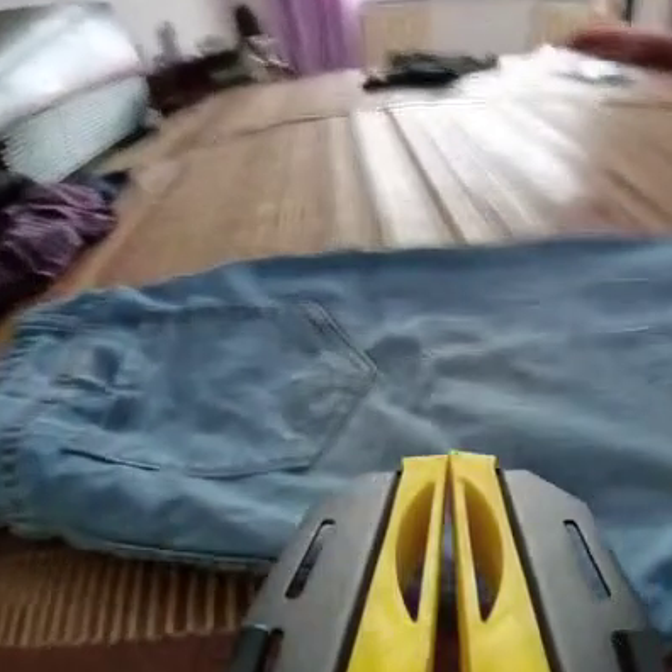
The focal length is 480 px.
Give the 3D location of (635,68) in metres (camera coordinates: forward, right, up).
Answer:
(1.791, 1.255, 1.318)

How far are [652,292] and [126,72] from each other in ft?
9.849

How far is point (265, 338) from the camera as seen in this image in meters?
0.507

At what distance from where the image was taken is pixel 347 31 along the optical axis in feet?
15.135

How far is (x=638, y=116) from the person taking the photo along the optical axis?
119.1cm

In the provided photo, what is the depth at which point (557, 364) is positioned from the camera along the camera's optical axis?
16.00 inches

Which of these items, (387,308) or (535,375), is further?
(387,308)

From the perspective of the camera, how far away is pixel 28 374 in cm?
45.4

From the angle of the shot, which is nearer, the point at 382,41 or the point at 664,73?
the point at 664,73

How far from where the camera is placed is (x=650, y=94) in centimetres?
143.6

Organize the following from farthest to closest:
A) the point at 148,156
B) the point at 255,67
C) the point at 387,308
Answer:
the point at 255,67 → the point at 148,156 → the point at 387,308

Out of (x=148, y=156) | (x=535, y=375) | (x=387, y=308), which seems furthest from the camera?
(x=148, y=156)

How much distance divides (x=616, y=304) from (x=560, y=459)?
0.733 feet

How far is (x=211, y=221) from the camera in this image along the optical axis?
2.987 ft

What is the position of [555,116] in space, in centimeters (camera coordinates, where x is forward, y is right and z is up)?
(121.1, 57.1, 64.7)

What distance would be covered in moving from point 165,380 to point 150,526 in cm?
18.3

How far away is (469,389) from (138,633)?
33.0 centimetres

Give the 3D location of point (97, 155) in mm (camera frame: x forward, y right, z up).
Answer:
(2162, -1145, 892)

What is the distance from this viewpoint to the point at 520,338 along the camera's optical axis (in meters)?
0.445

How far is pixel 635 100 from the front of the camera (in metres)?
1.361

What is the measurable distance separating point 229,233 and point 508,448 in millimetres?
645

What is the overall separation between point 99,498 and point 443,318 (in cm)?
35.7

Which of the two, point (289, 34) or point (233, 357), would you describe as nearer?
point (233, 357)
